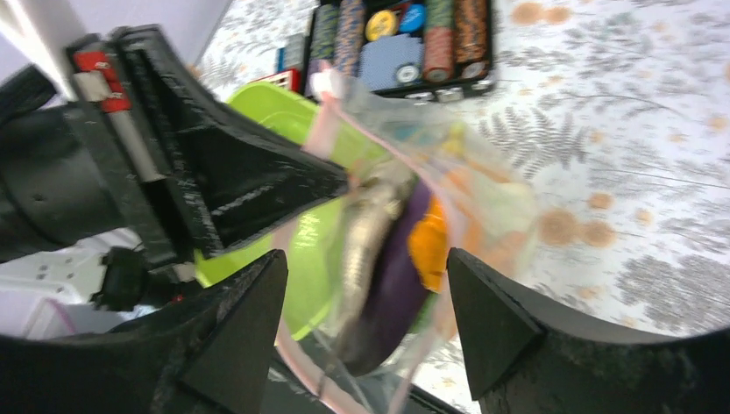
The spot at (297,139) appears at a camera distance of 613 mm.
Of the spot at (676,137) and the spot at (332,48), the shallower in depth is the spot at (676,137).
Looking through the camera, the spot at (709,273) is about 374 mm away.
Of the spot at (615,283) and the spot at (214,204), the camera is farther from the spot at (615,283).
